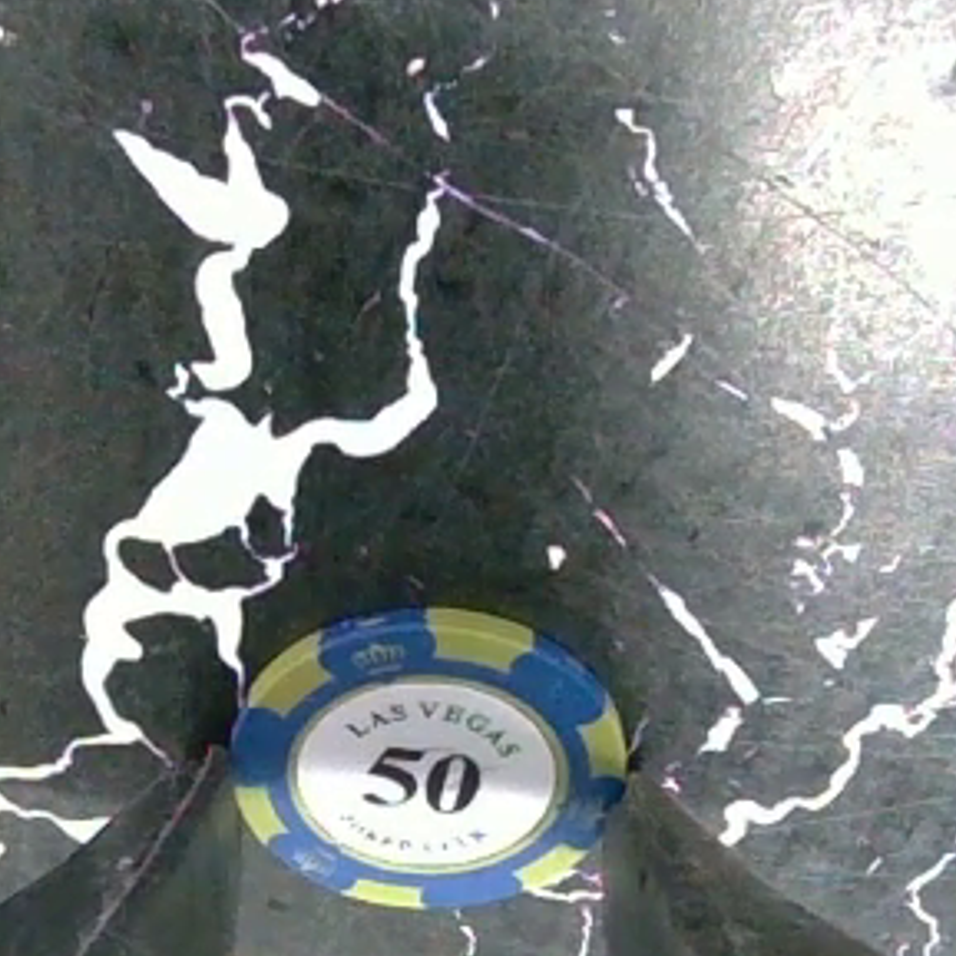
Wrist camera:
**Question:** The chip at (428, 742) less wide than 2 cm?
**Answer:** no

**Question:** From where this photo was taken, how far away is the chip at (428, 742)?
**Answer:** approximately 14 cm

